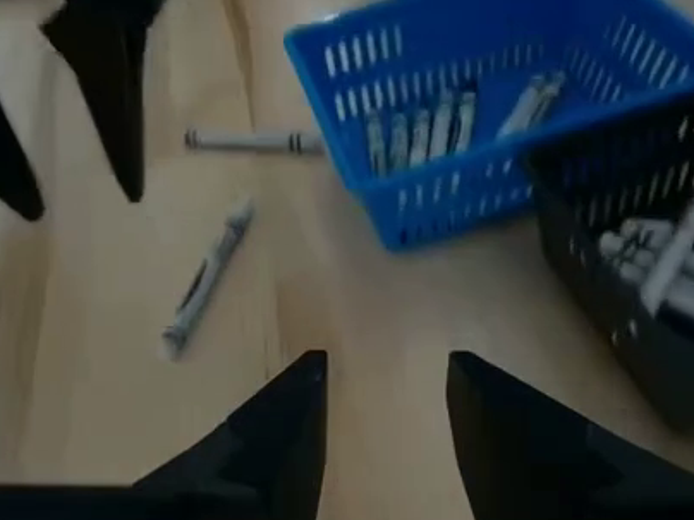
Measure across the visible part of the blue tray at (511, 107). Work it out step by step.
Actual span ~ 14.9 cm
Edge pixels: (327, 148), (691, 22)
Apparent span = sqrt((691 - 327)**2 + (148 - 22)**2) = 385 px
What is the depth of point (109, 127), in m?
0.182
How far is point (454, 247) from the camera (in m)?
0.243
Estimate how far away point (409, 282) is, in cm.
23.7
